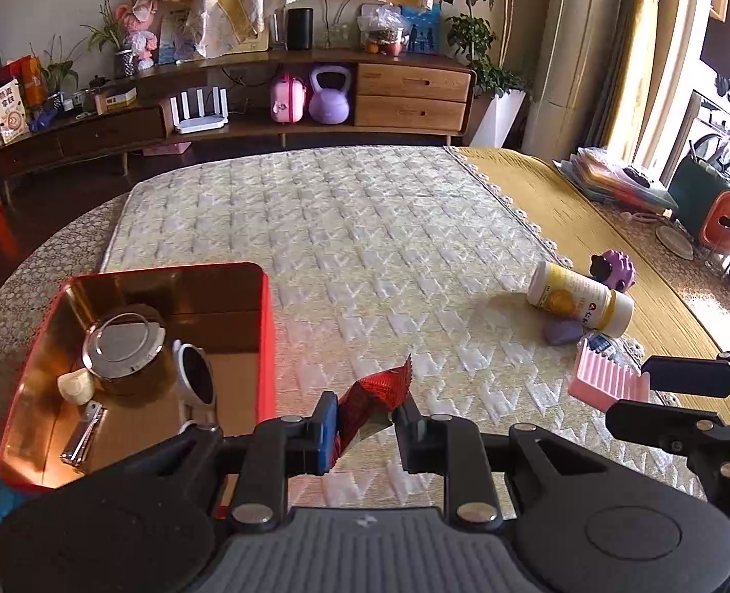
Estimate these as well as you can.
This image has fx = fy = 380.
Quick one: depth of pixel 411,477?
23.2 cm

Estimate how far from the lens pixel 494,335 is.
32.9 cm

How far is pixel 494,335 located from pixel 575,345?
8.6 cm

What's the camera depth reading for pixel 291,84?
143.4 cm

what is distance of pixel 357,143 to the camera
168.6 cm

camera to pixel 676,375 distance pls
14.8 cm

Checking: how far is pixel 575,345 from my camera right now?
32.5 cm

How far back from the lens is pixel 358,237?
42.0 cm

